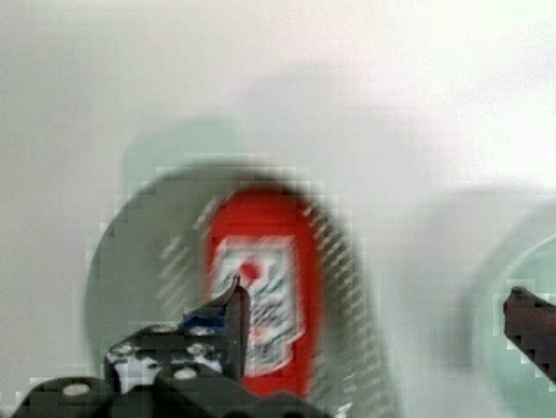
Q: What's the depth of the surface at (163, 41) in this frame?
A: 13.2 in
Q: Please report the distance between the lens and the surface at (325, 180).
A: 14.0 in
Q: Say whether the surface at (383, 360) is located less than 30 in from the camera that shot this. True or false?
A: true
Q: What's the z-distance of the surface at (406, 181) from the camera?
A: 14.4 in
Q: Depth to the surface at (549, 178), please.
A: 14.8 in
Q: Looking at this photo, what's the depth of the surface at (509, 178)?
A: 14.7 in
Q: what's the real distance the surface at (360, 271) to the surface at (325, 180)
A: 2.6 in
